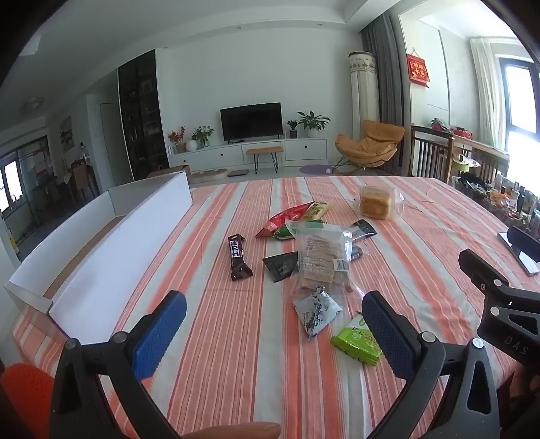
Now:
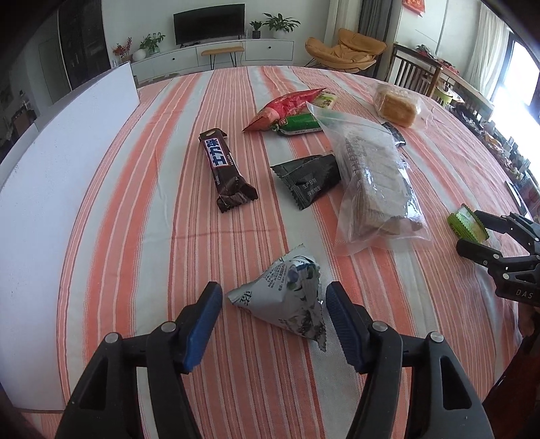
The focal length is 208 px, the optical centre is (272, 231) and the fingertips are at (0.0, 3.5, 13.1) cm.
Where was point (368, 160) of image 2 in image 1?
[312, 252]
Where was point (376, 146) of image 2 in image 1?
[324, 242]
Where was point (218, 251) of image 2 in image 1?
[226, 298]
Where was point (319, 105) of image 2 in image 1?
[309, 216]
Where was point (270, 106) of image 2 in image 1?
[271, 220]
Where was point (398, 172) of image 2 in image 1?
[337, 257]
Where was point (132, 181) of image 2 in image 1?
[186, 258]
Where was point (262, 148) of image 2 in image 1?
[264, 248]
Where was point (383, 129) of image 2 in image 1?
[342, 229]
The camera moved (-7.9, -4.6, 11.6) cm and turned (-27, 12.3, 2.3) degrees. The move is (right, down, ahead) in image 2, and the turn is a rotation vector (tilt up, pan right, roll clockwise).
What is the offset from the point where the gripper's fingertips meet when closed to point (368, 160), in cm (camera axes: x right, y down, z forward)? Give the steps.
In image 1: (312, 252)
Lens distortion: too large to triangulate
Depth by eye ≈ 13.8 cm
Right of the camera ≈ 7.2 cm
Down from the camera ≈ -5.4 cm
Offset = (right, down, depth) − fingertips = (7.2, -5.4, 13.8) − (0.0, 3.5, 13.1) = (7.2, -8.9, 0.7) cm
Would the fingertips close on that exact spot? no
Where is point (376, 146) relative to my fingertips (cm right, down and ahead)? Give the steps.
In image 1: (324, 242)
Lens distortion: too large to triangulate
Depth by eye ≈ 14.9 cm
Right of the camera ≈ 8.8 cm
Down from the camera ≈ -7.2 cm
Offset = (right, down, depth) − fingertips = (8.8, -7.2, 14.9) − (0.0, 3.5, 13.1) = (8.8, -10.7, 1.8) cm
Would the fingertips close on that exact spot? no
